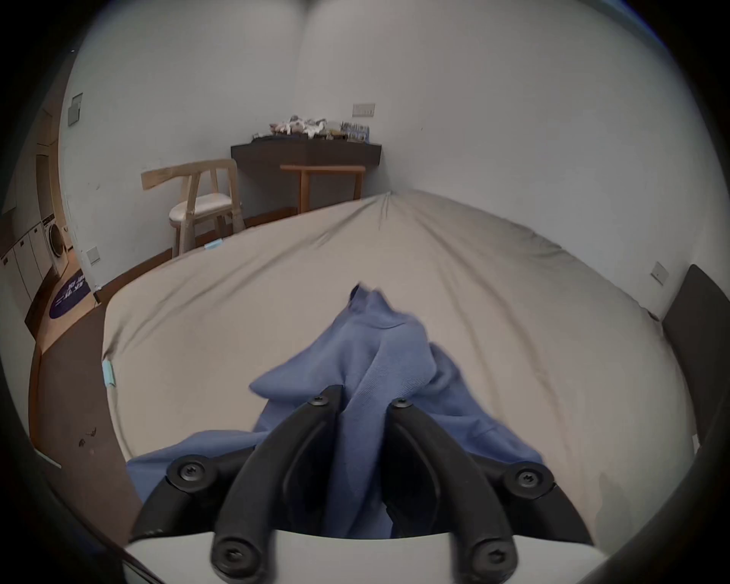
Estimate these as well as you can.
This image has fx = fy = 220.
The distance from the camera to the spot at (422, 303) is 34.8 cm.
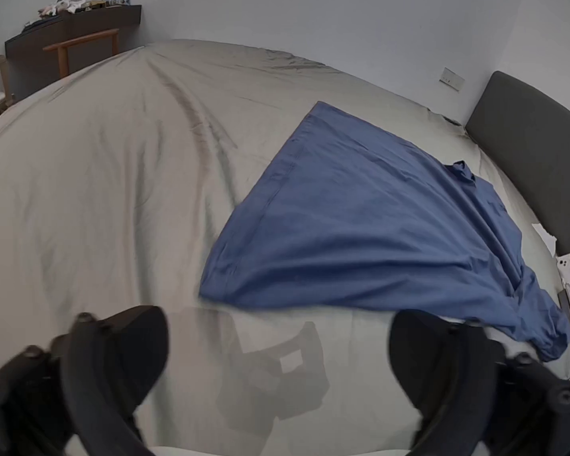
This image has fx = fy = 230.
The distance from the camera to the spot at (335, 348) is 17.8 cm.
